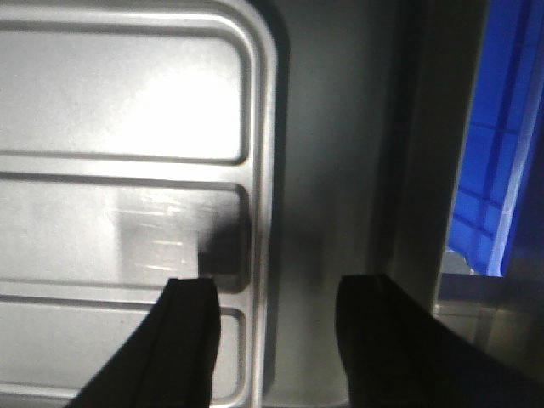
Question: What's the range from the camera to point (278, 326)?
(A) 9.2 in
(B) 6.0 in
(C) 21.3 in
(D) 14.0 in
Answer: (B) 6.0 in

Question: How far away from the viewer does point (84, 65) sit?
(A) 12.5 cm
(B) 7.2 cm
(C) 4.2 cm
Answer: (A) 12.5 cm

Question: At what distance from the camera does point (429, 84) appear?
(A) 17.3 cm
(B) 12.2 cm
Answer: (B) 12.2 cm

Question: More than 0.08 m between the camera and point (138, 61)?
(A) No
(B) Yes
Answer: (B) Yes

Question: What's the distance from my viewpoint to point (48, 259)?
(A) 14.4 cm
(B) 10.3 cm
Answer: (A) 14.4 cm

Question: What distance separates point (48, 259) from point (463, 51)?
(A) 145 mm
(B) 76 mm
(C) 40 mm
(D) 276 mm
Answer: (A) 145 mm

